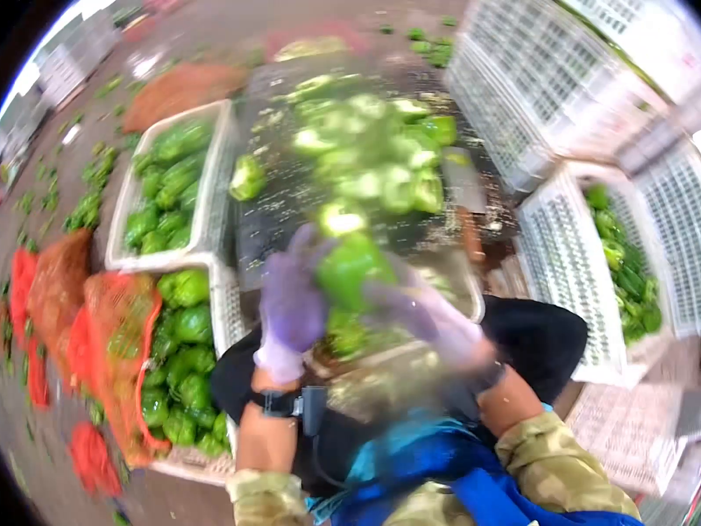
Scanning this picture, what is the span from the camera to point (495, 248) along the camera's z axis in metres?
0.730

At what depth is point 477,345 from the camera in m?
0.265

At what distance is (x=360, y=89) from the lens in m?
0.620

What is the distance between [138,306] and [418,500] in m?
0.608

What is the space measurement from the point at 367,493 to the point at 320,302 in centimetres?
28.3

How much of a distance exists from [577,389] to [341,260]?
1.097 meters

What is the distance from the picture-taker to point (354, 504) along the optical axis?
0.272 metres

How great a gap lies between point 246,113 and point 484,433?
3.570ft

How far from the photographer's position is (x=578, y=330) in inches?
14.34

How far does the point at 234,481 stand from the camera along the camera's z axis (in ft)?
0.709

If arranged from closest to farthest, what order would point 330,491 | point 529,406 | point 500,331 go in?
point 529,406
point 330,491
point 500,331

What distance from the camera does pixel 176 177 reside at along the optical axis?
1.919ft

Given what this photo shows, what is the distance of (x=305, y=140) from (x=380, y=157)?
6.75 inches

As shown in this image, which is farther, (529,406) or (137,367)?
(137,367)

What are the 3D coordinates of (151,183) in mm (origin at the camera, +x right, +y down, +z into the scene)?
(-577, -235, 597)

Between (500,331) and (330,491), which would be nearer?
(330,491)

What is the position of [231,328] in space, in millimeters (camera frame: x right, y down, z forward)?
(-273, 144, 557)

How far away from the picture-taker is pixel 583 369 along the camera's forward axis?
409 mm

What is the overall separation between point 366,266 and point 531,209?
533 mm

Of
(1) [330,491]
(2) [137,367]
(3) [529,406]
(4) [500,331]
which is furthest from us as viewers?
(4) [500,331]

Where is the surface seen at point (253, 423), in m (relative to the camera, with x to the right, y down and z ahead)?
(-0.121, 0.188, 0.266)

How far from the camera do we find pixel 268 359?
29.7 cm

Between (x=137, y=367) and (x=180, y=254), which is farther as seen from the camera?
(x=180, y=254)
